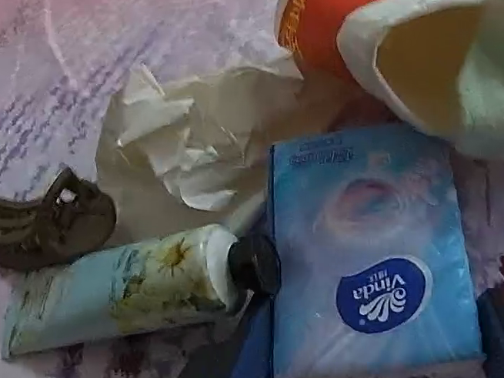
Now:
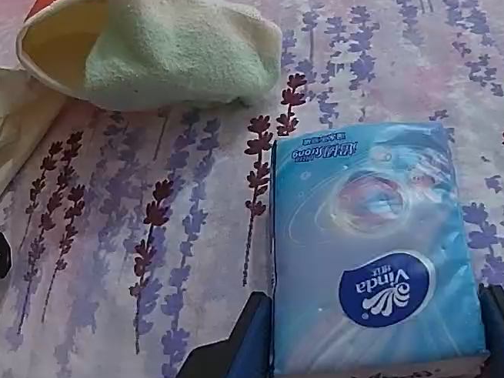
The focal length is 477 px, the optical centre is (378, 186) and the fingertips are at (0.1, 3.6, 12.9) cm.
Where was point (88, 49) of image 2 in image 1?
[456, 74]
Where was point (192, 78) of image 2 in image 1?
out of view
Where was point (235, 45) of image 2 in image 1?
out of view
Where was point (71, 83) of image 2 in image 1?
[426, 113]
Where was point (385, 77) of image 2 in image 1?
out of view
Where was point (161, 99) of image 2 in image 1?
out of view
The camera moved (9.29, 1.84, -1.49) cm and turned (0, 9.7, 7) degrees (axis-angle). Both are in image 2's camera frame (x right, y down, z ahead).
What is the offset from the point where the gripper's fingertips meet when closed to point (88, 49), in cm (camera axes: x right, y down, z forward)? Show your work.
In image 1: (456, 74)
Lens distortion: too large to triangulate
Depth by eye ≈ 13.5 cm
Right of the camera ≈ -9.8 cm
Down from the camera ≈ -4.6 cm
From the fingertips = (right, down, depth) - fingertips = (-9.8, -4.6, 13.5) - (0.1, 3.6, 12.9) = (-9.9, -8.2, 0.6) cm
If I closed now, would that point be between the fingertips? no
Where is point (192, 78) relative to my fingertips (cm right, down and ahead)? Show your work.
In image 1: out of view, so can't triangulate
Depth by eye ≈ 15.0 cm
Right of the camera ≈ -6.3 cm
Down from the camera ≈ -3.7 cm
From the fingertips = (right, down, depth) - fingertips = (-6.3, -3.7, 15.0) - (0.1, 3.6, 12.9) = (-6.4, -7.3, 2.1) cm
If I closed now, would that point be between the fingertips? no
